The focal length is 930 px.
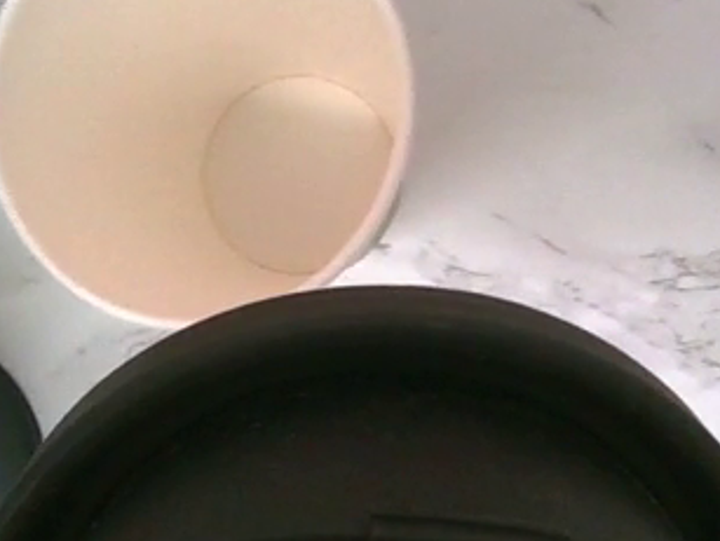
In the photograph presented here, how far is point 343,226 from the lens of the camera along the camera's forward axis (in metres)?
0.29

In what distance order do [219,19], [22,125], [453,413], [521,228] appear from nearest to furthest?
[453,413]
[22,125]
[219,19]
[521,228]

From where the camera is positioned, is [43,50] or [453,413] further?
[43,50]

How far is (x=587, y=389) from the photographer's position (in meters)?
0.08

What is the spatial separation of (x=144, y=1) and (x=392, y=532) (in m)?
0.18

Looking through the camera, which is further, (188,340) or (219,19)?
(219,19)

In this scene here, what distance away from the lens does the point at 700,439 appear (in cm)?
8.4

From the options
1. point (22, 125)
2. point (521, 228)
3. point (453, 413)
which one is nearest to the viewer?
point (453, 413)

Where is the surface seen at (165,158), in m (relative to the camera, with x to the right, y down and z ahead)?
(-0.055, -0.031, 0.268)

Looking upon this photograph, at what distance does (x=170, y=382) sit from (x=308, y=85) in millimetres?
224

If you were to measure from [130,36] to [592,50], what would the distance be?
137mm

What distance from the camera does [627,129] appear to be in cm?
28.2

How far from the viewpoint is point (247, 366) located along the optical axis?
8.2 cm

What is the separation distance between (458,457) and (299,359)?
17mm

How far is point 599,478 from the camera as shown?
0.08m

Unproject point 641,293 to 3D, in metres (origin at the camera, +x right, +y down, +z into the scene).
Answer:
(0.085, 0.007, 0.279)

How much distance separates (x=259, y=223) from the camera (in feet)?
0.96

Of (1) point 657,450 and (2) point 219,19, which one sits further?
(2) point 219,19

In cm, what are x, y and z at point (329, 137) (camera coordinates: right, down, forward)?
(-0.9, -4.1, 29.5)

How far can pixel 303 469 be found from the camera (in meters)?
0.07

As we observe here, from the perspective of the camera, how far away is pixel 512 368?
0.271 feet

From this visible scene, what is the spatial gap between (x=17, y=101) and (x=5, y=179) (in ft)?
0.06

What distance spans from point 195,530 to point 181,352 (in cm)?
1.8
